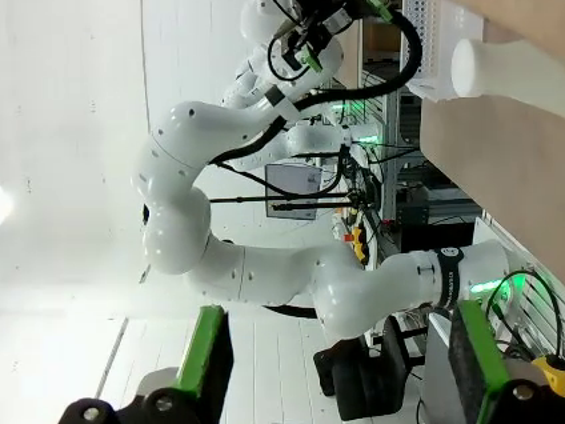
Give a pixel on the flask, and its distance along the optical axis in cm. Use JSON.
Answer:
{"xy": [533, 84], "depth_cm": 36.7}

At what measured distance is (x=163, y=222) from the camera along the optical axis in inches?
28.49

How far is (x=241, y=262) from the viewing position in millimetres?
850

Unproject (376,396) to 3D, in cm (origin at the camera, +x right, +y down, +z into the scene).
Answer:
(55.0, 112.0, 272.6)

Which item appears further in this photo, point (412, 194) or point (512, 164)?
point (412, 194)

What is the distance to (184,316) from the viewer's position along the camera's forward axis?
407.7 centimetres

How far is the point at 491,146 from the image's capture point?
679 millimetres

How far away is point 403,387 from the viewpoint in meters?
2.578

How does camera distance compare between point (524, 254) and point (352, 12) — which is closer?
point (352, 12)

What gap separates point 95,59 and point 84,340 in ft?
9.454

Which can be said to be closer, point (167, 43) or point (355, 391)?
point (355, 391)

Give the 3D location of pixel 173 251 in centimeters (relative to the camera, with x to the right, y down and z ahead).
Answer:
(-17.1, 6.2, 74.1)

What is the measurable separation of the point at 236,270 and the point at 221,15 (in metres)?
4.357

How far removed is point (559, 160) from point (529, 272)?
35.8cm

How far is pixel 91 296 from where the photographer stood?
172.04 inches

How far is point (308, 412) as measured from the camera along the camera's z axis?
298.2 centimetres

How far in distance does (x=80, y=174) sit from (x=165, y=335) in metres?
2.414

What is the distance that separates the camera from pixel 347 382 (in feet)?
9.111
